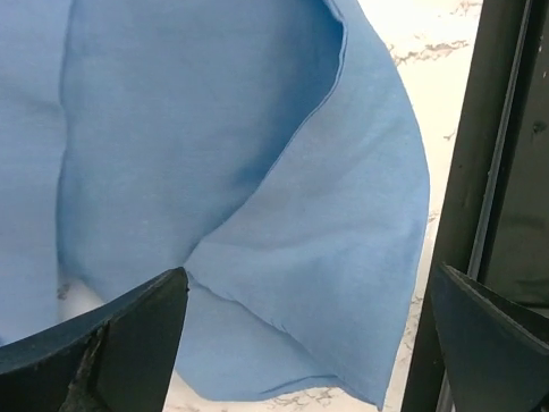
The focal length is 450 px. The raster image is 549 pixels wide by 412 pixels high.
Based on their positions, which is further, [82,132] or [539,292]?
[539,292]

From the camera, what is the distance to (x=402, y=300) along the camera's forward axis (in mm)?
222

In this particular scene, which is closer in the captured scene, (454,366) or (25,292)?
(454,366)

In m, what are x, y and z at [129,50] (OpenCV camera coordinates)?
(-0.072, -0.078, 0.233)

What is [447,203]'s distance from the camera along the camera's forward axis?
0.885 feet

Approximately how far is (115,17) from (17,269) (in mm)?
142

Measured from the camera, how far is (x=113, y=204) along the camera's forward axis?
248 mm

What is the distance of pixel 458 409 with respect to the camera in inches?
4.64

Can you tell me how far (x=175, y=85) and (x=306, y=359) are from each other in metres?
0.17

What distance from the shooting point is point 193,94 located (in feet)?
0.79

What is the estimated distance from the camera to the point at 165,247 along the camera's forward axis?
10.05 inches

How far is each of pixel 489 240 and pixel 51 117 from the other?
0.864 ft

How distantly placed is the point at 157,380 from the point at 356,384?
5.10 inches

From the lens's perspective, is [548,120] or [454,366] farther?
[548,120]

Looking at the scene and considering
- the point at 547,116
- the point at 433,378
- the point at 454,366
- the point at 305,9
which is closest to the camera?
the point at 454,366

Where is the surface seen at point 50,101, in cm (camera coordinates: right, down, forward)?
(-11.2, -5.2, 23.4)

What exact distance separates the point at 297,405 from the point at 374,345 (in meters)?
0.10

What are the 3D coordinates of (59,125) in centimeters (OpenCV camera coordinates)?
(-10.9, -4.1, 23.7)

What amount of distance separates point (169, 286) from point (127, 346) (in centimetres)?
3.1

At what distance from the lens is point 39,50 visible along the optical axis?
0.752ft

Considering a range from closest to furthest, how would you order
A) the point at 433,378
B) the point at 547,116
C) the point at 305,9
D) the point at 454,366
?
the point at 454,366 < the point at 305,9 < the point at 547,116 < the point at 433,378

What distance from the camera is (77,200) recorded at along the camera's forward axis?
0.24m

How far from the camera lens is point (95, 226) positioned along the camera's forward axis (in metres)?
0.25
